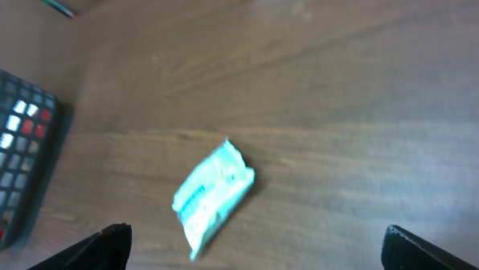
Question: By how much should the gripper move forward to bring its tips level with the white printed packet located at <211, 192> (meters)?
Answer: approx. 0.177 m

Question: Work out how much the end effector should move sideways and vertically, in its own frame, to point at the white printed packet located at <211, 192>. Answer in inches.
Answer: 2.0 in left, 4.1 in down

